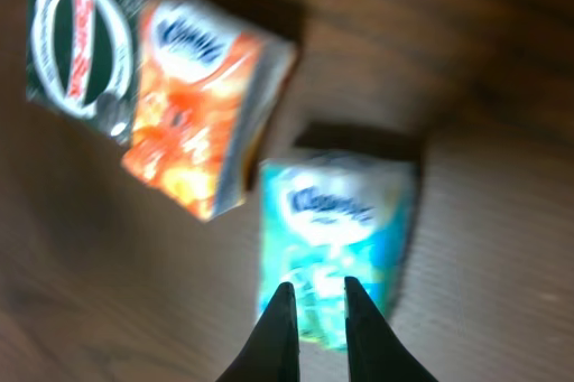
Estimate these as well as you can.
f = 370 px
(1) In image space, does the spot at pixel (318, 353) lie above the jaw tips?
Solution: No.
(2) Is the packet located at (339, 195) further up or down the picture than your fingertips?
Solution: In the picture, the packet located at (339, 195) appears further up.
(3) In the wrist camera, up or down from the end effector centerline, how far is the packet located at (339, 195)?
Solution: Jog 1.7 cm up.
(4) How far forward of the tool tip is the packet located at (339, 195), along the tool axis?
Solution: Close to 3.4 cm.
